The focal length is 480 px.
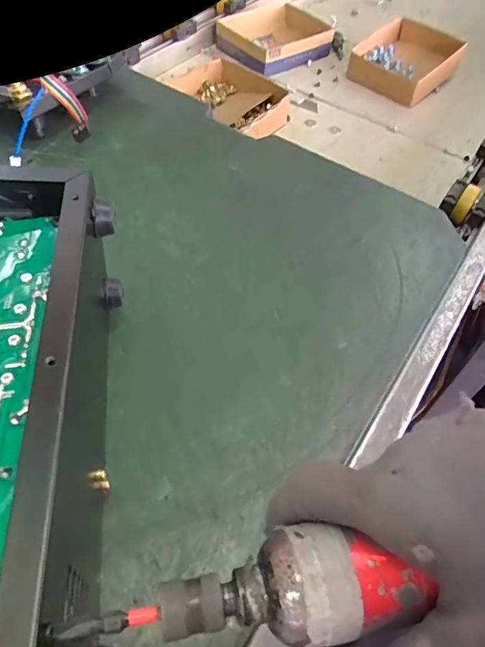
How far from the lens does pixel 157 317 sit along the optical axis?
39.7 cm

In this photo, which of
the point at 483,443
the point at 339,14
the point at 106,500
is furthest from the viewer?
the point at 339,14

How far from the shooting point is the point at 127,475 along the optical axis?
0.316 m

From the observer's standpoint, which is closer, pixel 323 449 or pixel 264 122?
pixel 323 449

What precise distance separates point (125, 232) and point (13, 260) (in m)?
0.179

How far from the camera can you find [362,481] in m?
0.170

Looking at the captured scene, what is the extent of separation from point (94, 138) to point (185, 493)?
0.396 m

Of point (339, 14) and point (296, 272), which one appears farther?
point (339, 14)

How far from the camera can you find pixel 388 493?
0.163 m

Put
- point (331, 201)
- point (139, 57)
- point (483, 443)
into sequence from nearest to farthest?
point (483, 443) → point (331, 201) → point (139, 57)

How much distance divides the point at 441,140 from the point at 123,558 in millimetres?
718

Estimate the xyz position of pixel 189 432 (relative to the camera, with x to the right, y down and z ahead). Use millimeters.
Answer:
(-37, 76, 338)

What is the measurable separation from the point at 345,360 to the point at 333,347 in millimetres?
15

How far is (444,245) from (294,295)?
6.76 inches

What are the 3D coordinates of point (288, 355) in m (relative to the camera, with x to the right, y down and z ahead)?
(0.036, 0.025, 0.382)

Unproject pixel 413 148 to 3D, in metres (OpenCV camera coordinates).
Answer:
(0.255, -0.262, 0.723)

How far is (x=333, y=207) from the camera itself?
1.589 feet

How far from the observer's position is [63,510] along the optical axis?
0.959 feet

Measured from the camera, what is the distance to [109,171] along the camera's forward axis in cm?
49.4

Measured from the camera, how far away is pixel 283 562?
170mm

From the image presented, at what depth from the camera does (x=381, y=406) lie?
0.366 meters

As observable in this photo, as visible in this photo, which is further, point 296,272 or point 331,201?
point 331,201

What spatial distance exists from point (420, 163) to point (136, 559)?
2.098ft
